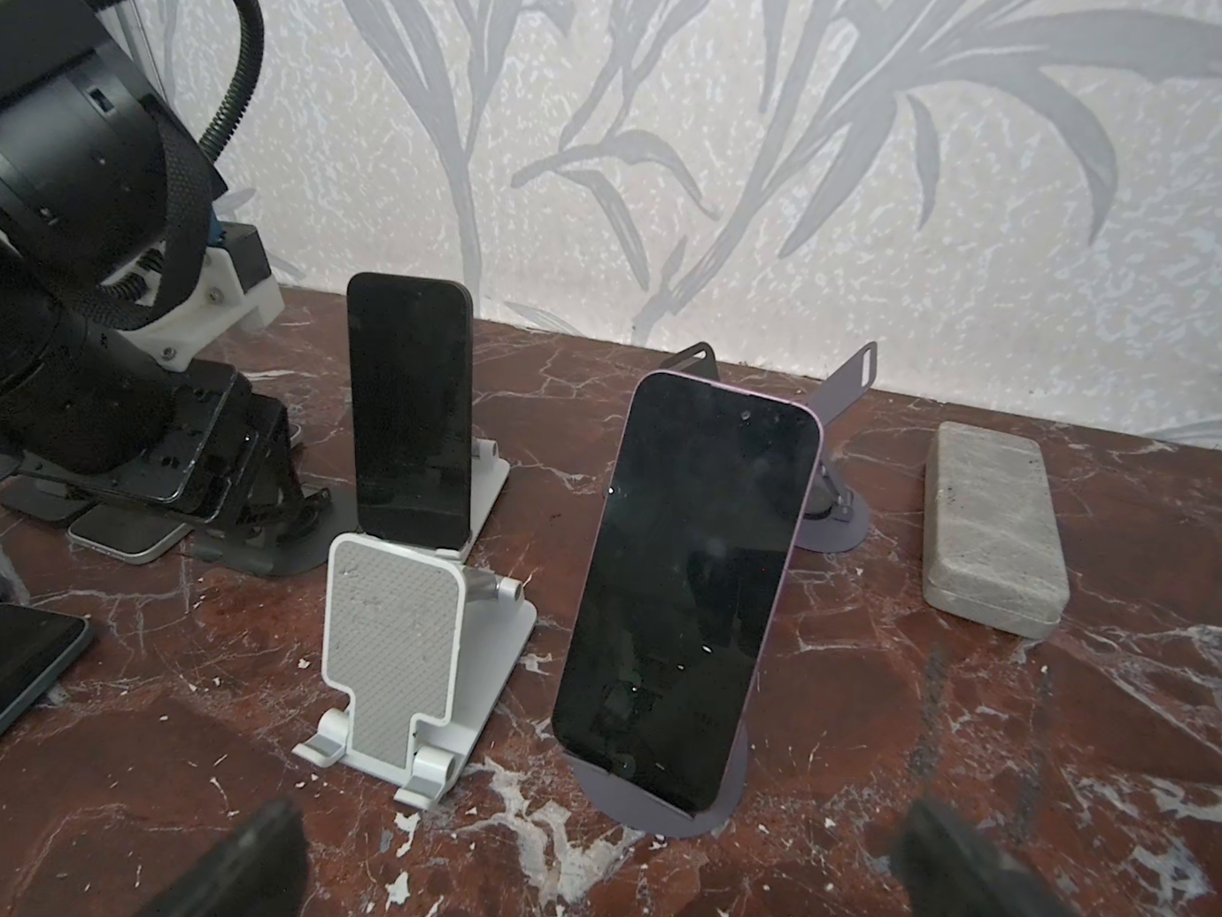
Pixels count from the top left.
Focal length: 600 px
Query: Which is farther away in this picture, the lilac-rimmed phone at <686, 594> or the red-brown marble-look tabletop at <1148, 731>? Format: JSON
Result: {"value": "red-brown marble-look tabletop"}
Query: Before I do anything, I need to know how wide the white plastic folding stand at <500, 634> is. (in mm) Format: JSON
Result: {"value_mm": 83}
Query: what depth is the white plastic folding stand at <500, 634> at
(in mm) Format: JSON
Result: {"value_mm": 323}
